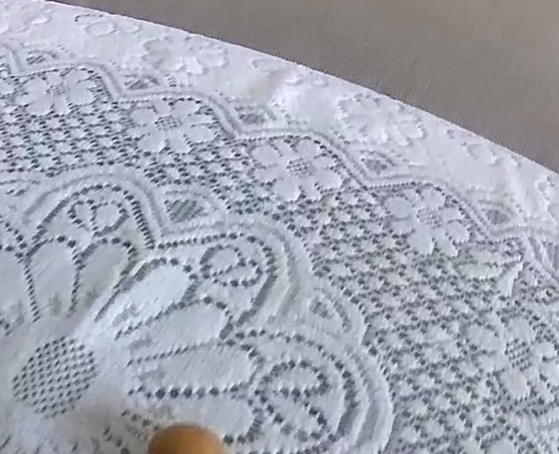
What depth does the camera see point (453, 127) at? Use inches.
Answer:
~16.5 inches.
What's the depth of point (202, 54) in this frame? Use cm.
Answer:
~42.4 centimeters.
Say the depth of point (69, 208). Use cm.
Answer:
~28.9 centimeters.
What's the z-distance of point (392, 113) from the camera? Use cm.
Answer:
~41.1 centimeters.
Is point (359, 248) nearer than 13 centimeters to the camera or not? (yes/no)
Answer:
No.
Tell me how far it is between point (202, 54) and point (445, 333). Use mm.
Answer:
~253 millimeters.
